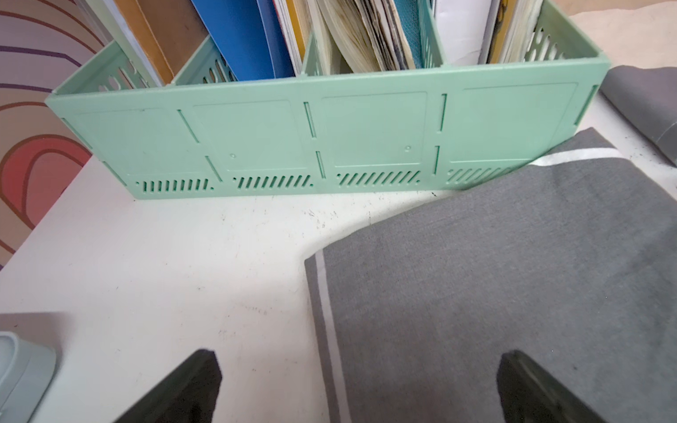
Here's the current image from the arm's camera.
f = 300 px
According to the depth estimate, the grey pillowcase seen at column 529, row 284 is 15.0 cm from the camera.
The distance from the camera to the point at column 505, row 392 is 9.1 cm.
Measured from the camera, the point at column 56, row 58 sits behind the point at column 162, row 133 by 12.0 cm.
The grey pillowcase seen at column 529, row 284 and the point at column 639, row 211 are 7.3 cm apart.
